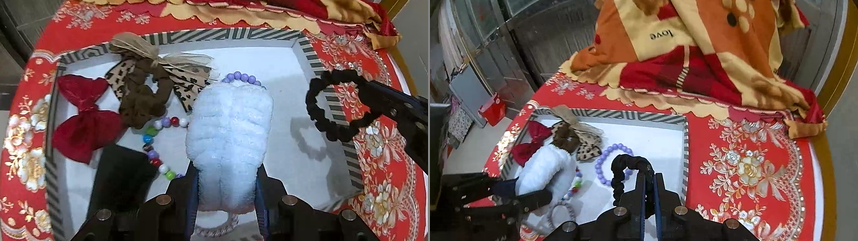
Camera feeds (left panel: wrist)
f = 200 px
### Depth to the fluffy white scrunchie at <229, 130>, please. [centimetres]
about 10.5 cm

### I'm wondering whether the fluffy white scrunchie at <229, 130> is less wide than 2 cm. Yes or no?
no

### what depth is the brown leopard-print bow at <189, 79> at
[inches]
about 8.2 in

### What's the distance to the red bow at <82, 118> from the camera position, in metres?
about 0.166 m

